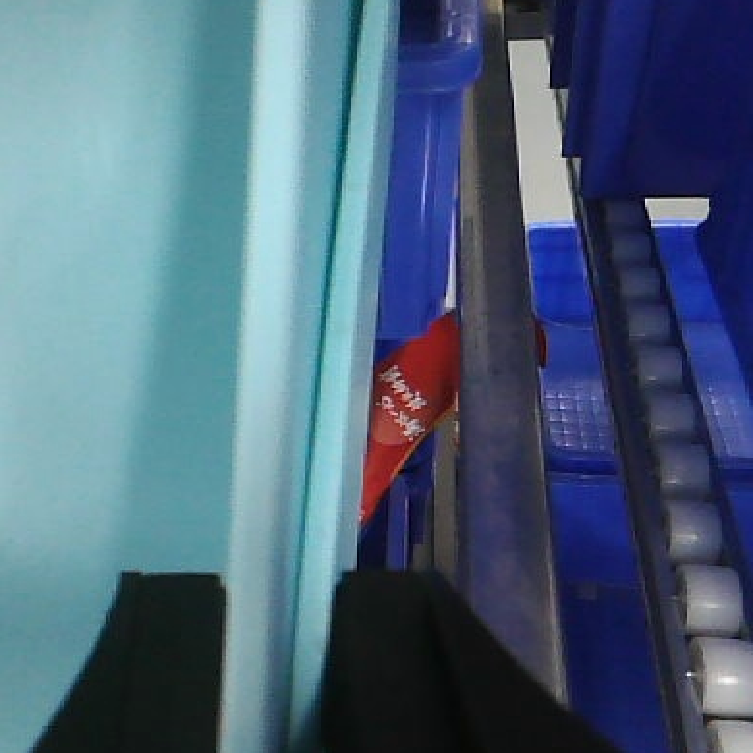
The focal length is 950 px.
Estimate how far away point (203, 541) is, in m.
0.219
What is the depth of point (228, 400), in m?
0.225
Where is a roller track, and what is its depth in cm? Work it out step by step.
Position in the image: (690, 584)
Endpoints: (638, 546), (733, 523)
Size in the image = √((733 − 638)² + (546 − 523)²) = 98 px
True size ≈ 4.5 cm
Depth = focal length × true size ÷ size in the image = 950 × 4.5 ÷ 98 = 43.6 cm
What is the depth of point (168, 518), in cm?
22.0
